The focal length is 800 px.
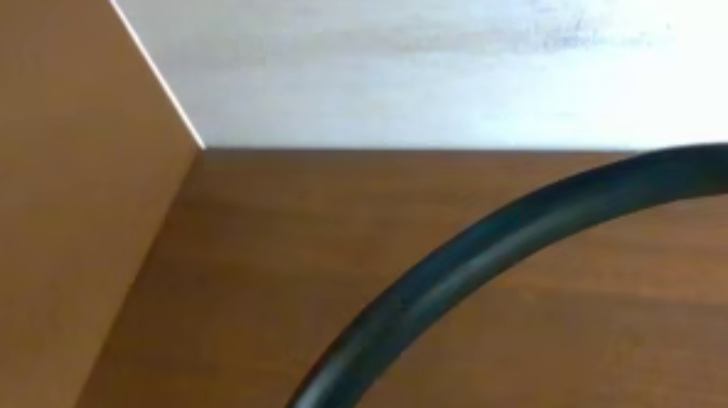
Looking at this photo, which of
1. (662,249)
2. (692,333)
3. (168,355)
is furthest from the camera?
(168,355)

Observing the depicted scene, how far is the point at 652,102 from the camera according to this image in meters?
0.69

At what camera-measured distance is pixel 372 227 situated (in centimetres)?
75.4

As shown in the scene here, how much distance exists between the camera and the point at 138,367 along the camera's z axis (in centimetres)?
72.0

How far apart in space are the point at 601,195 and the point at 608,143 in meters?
0.67

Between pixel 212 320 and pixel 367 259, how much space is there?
0.508 feet

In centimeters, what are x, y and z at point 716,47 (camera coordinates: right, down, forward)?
(26.2, -11.6, 62.9)

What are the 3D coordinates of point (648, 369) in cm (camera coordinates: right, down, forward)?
(20.4, 12.1, 59.6)

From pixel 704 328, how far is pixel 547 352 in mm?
112

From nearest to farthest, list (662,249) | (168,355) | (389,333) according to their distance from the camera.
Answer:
1. (389,333)
2. (662,249)
3. (168,355)

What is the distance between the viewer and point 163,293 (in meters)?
0.77

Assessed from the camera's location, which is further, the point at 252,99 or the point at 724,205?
the point at 252,99

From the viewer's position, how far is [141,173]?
800 millimetres

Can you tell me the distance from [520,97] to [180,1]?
31.9 cm

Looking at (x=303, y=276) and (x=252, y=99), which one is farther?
(x=252, y=99)

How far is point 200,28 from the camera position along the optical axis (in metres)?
0.75

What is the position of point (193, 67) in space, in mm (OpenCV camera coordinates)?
(-174, -138, 802)

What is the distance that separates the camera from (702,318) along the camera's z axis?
0.61m

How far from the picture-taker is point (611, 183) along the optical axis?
91mm

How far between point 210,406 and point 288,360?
3.10 inches

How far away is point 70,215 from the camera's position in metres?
0.70

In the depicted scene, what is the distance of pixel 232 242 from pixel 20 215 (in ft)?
0.70
